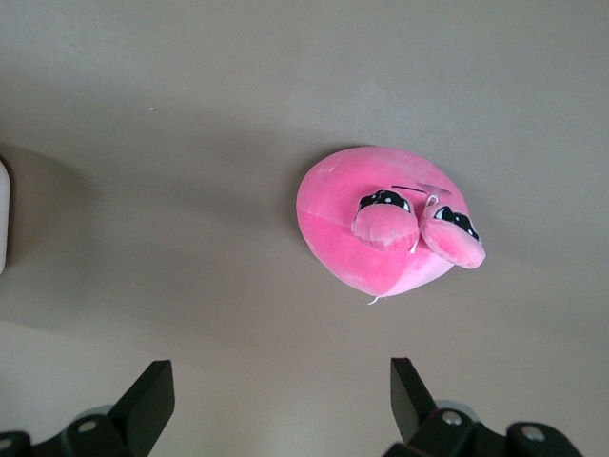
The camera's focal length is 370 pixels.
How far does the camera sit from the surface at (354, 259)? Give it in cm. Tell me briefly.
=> That's 35.0cm.
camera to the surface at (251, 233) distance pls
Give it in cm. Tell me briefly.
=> 48.7cm, roughly.
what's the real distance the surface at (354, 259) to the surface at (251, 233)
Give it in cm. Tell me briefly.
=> Somewhere around 18.3cm.
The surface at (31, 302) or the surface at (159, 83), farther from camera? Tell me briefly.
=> I'd go with the surface at (31, 302).
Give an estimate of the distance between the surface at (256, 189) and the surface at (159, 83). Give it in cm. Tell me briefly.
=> It's about 17.2cm.
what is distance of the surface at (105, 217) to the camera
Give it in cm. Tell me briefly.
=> I'd estimate 48.9cm.
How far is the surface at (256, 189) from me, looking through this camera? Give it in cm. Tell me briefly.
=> The depth is 47.1cm.
